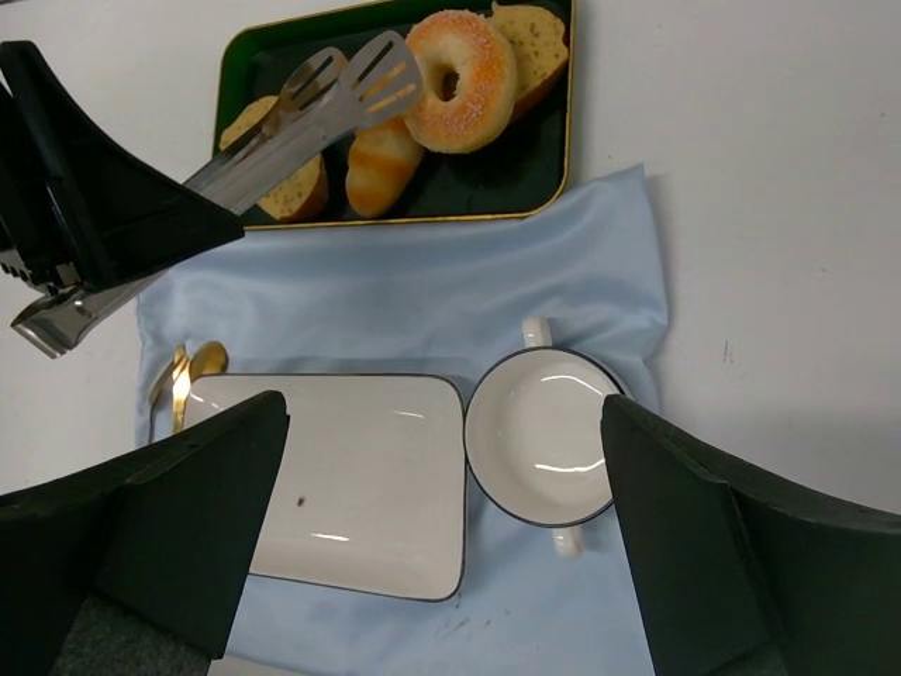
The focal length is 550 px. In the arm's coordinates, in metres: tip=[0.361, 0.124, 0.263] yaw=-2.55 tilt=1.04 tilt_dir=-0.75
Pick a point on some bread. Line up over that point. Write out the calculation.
Bread: pixel (299, 200)
Going straight down, the gripper lands at: (582, 405)
Error right in the picture ≈ -0.216 m
Error up in the picture ≈ 0.162 m
Picture right, in the arm's axes = (cos(yaw), sin(yaw)) = (cos(-2.55), sin(-2.55)) = (-0.830, -0.558)
Picture up, in the arm's axes = (-sin(yaw), cos(yaw)) = (0.558, -0.830)
Move = error right × picture right + error up × picture up = -0.216 × (-0.830, -0.558) + 0.162 × (0.558, -0.830) = (0.270, -0.014) m
New position = tip + move = (0.361, 0.124) + (0.270, -0.014) = (0.631, 0.110) m
Length of the move = √(0.270² + (-0.014)²) = 0.270 m
Lined up to begin with (within 0.02 m)? 0.270 ≥ 0.02, so no
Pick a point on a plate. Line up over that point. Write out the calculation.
Plate: pixel (368, 506)
Going straight down, the gripper lands at: (582, 405)
Error right in the picture ≈ -0.162 m
Error up in the picture ≈ -0.074 m
Picture right, in the arm's axes = (cos(yaw), sin(yaw)) = (cos(-2.55), sin(-2.55)) = (-0.830, -0.558)
Picture up, in the arm's axes = (-sin(yaw), cos(yaw)) = (0.558, -0.830)
Move = error right × picture right + error up × picture up = -0.162 × (-0.830, -0.558) + (-0.074) × (0.558, -0.830) = (0.093, 0.152) m
New position = tip + move = (0.361, 0.124) + (0.093, 0.152) = (0.454, 0.276) m
Length of the move = √(0.093² + 0.152²) = 0.178 m
Lined up to begin with (within 0.02 m)? 0.178 ≥ 0.02, so no
